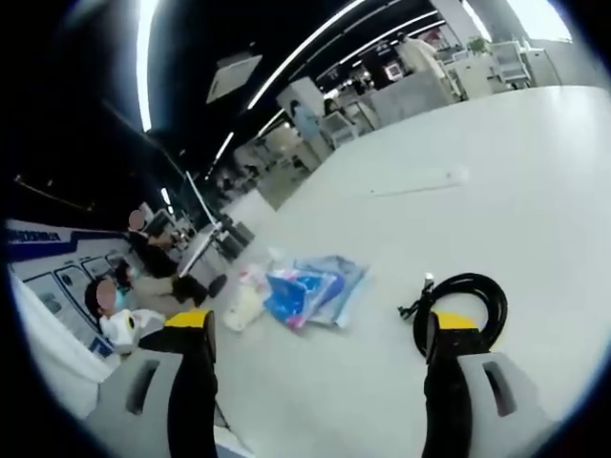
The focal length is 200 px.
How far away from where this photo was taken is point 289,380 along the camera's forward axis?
22.2cm

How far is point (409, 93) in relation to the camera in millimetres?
845

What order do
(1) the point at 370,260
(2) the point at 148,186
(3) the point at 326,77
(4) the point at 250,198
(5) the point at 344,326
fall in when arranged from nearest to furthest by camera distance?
(5) the point at 344,326
(1) the point at 370,260
(4) the point at 250,198
(3) the point at 326,77
(2) the point at 148,186

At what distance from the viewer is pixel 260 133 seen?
187.47 inches

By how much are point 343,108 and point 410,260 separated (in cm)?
314.4

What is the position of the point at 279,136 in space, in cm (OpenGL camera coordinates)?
(-98.5, 225.6, -488.8)

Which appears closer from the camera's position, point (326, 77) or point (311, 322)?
point (311, 322)

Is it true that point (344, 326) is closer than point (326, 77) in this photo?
Yes

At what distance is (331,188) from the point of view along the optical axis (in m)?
0.700

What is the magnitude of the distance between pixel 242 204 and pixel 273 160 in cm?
337.6

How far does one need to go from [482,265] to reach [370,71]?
353.6cm

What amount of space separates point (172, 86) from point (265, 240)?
3199 millimetres

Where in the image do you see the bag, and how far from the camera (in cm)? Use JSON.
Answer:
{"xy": [311, 291], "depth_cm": 28.7}

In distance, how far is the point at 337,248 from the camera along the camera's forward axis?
0.409 m

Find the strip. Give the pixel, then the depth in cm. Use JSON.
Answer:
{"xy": [415, 184], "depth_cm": 39.8}

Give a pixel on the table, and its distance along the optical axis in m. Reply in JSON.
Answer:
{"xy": [477, 219], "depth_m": 0.229}

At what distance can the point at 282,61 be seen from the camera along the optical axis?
10.988 feet

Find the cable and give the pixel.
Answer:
(467, 296)

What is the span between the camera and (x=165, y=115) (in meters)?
2.446

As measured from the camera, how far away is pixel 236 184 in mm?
5176

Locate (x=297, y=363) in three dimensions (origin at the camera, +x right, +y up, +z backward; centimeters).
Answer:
(-2.9, -20.4, -24.2)
